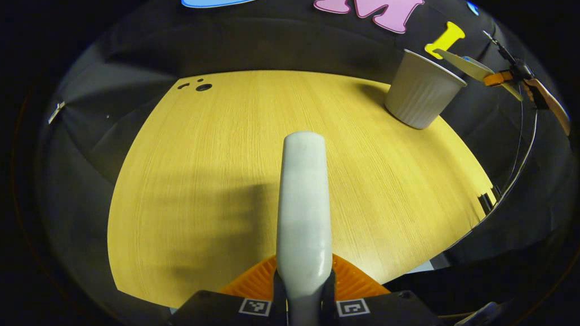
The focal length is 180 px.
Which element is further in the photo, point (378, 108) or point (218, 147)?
point (378, 108)

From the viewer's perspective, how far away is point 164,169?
0.868 ft

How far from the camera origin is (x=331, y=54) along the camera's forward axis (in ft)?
1.679

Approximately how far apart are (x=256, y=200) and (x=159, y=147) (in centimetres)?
24.2

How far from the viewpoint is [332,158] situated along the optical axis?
31.7 centimetres

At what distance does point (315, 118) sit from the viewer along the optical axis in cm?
39.2

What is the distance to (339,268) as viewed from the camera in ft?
0.324

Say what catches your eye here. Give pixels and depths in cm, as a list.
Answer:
- broom (304, 204): 11.6 cm
- garbage bin (423, 89): 34.5 cm

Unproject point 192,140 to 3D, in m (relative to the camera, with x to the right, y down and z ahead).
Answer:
(-0.192, -0.054, 0.316)

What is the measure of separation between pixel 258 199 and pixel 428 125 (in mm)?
554

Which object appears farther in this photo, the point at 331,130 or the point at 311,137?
the point at 331,130

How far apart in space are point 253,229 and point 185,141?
23.5 centimetres

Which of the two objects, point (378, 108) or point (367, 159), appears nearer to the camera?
point (367, 159)

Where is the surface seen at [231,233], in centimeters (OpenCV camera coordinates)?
(-8.1, 10.6, 21.6)

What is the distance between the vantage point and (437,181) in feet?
1.020

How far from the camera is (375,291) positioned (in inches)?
2.61

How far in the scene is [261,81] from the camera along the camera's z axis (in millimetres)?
498

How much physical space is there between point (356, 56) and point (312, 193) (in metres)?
0.640
